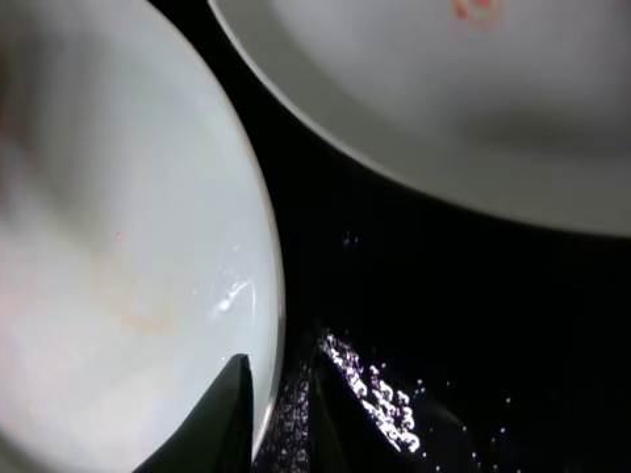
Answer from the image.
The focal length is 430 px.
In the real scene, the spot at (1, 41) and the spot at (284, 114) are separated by 9 centimetres, point to point.
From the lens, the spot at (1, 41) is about 12 centimetres away.
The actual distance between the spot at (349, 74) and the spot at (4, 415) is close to 17 centimetres.
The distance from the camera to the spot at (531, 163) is 9 centimetres.
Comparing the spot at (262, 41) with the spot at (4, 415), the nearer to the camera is the spot at (262, 41).
